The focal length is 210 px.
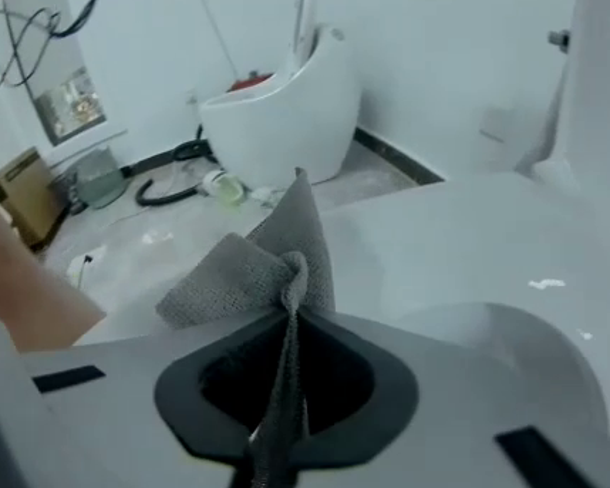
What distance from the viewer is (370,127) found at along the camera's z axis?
958 mm

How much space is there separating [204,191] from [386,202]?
0.980 m

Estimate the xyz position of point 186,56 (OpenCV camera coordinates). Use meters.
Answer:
(-0.710, -1.092, 0.869)

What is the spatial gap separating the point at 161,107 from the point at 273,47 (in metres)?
0.823

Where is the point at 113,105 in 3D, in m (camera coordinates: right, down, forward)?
(-1.248, -0.829, 0.900)

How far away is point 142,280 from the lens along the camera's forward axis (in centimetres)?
65.7

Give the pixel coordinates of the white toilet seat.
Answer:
(481,248)

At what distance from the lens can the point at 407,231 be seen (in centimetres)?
14.2

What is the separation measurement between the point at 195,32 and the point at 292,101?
0.981 metres

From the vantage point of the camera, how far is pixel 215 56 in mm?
919

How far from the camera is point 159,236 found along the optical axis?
0.794 m

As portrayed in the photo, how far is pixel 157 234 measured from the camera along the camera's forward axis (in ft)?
2.644

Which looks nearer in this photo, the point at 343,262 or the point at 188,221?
the point at 343,262

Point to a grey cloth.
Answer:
(248, 269)

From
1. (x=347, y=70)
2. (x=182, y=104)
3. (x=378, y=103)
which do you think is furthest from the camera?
(x=182, y=104)

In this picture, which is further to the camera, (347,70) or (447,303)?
(347,70)

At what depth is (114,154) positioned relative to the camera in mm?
1101

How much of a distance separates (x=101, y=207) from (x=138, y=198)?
1.149 ft

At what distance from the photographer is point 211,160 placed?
3.853ft
